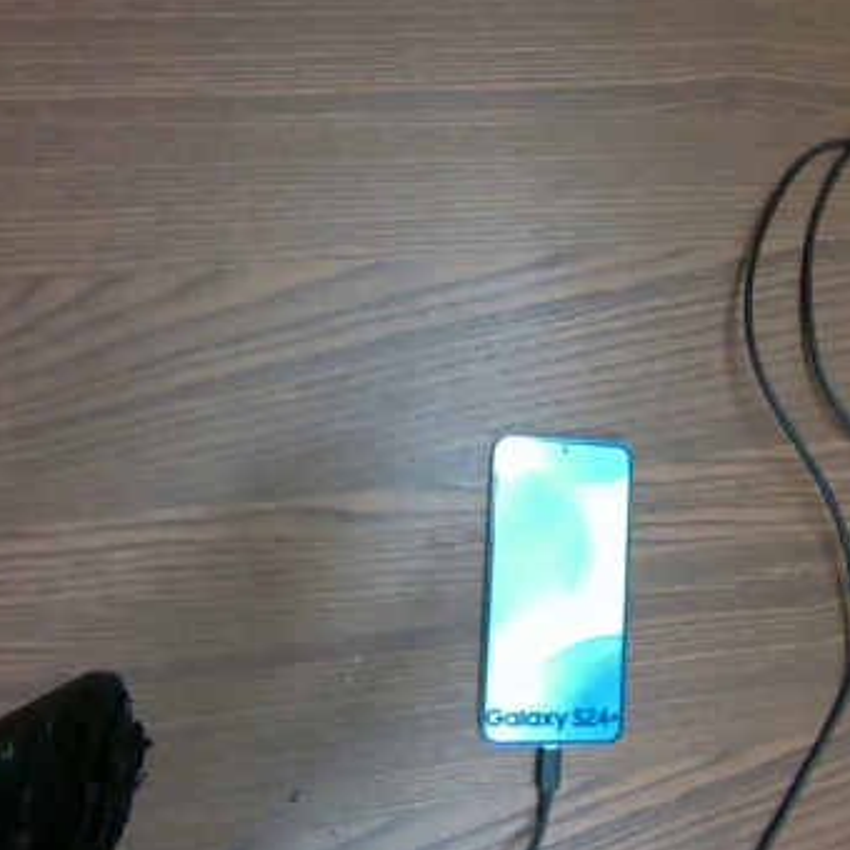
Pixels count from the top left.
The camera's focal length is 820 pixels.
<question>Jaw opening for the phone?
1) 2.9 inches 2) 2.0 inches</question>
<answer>1</answer>
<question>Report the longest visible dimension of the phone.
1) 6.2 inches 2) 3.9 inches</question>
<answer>1</answer>
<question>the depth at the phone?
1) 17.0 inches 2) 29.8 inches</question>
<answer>1</answer>
